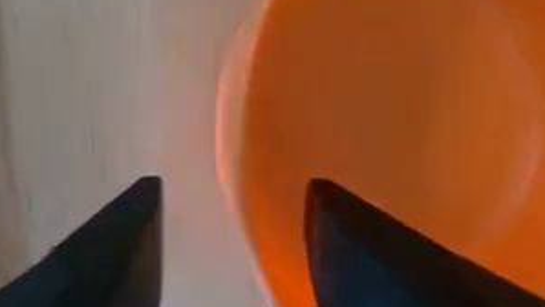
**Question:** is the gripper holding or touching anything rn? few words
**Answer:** Nothing clearly gripped; fingers are open, contact unclear

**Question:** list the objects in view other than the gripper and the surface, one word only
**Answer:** bowl

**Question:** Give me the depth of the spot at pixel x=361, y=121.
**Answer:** 13.8 cm

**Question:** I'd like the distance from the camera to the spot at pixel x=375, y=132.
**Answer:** 14.0 cm

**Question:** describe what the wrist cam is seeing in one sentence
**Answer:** A blurry close-up of a round orange bowl-like container on a pale greyish surface, with two dark gripper fingers at the bottom edge.

